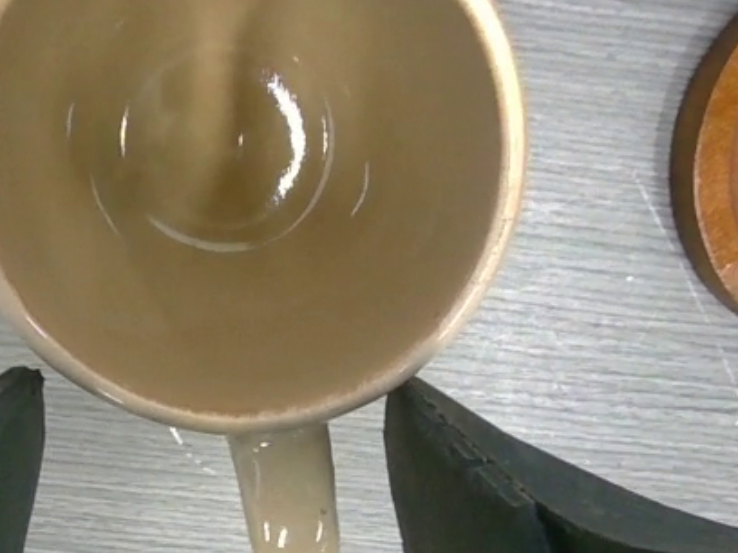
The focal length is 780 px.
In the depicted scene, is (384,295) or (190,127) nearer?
(384,295)

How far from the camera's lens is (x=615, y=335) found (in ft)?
0.781

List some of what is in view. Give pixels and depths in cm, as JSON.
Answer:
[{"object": "glossy glazed tan cup", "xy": [236, 154], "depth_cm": 19.1}]

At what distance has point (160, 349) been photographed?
0.432 feet

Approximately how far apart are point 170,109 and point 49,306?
0.277 ft

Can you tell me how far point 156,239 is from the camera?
18.2 cm

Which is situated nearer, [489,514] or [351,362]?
[489,514]

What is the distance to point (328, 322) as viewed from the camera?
14.5 cm

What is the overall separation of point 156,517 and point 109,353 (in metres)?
0.121

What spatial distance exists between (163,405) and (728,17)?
7.37 inches

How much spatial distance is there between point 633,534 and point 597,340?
0.538ft

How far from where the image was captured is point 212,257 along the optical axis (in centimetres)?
18.6

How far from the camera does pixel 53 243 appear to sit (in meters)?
0.130

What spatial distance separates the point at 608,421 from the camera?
243 mm

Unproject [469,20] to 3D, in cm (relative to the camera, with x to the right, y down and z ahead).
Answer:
(1.4, -3.6, 11.6)

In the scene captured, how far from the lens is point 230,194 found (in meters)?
0.193

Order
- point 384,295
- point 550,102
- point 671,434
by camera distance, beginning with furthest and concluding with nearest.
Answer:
1. point 671,434
2. point 550,102
3. point 384,295

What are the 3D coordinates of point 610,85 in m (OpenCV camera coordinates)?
(0.062, -0.050, 0.223)
